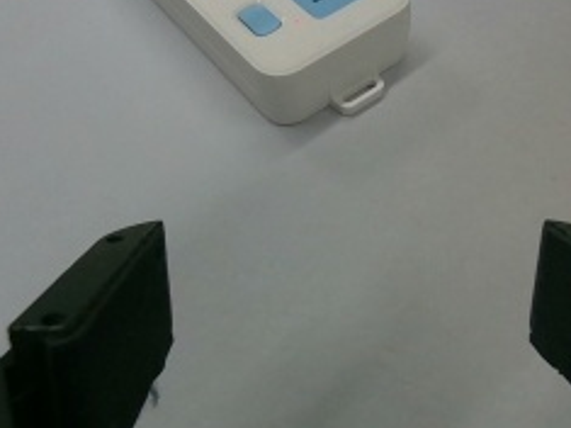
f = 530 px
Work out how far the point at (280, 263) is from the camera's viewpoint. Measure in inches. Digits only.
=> 7.2
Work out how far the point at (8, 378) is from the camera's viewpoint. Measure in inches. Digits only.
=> 2.7
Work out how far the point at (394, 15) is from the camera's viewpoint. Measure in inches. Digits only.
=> 7.8
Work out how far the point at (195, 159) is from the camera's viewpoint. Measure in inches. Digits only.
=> 8.3
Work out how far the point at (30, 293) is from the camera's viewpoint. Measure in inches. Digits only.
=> 7.4
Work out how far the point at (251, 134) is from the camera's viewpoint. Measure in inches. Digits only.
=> 8.4
